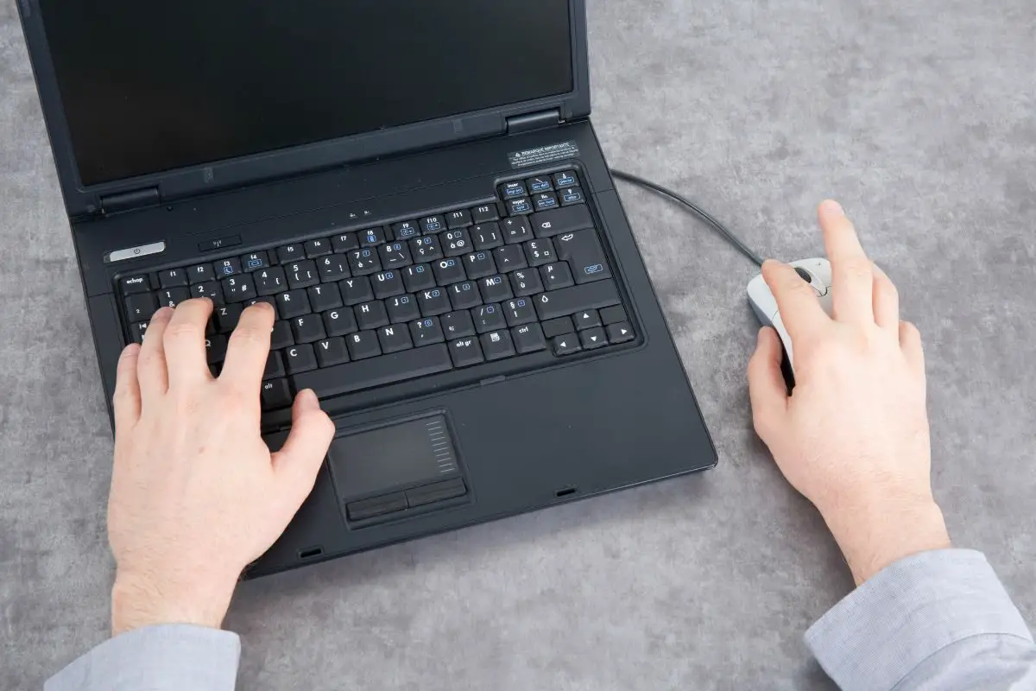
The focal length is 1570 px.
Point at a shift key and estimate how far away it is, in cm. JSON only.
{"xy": [576, 300], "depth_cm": 92.0}
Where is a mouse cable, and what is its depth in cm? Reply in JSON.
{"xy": [694, 209], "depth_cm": 100.5}
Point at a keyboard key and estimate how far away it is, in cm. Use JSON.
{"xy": [376, 370], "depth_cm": 89.3}
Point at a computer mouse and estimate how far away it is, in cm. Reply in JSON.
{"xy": [770, 304], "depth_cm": 93.8}
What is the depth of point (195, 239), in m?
0.927
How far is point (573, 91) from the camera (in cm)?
96.1
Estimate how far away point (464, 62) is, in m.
0.936
